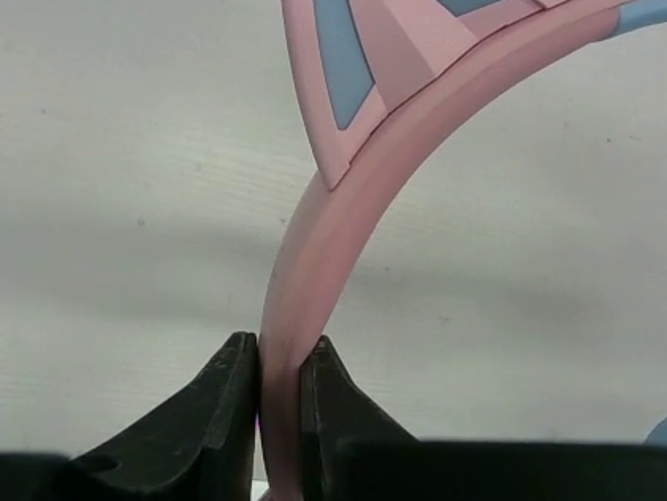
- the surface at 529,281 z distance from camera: 45.0 cm
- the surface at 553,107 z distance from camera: 45.8 cm
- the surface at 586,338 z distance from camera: 46.6 cm
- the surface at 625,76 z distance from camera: 48.0 cm
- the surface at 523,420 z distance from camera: 44.6 cm
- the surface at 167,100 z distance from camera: 36.6 cm
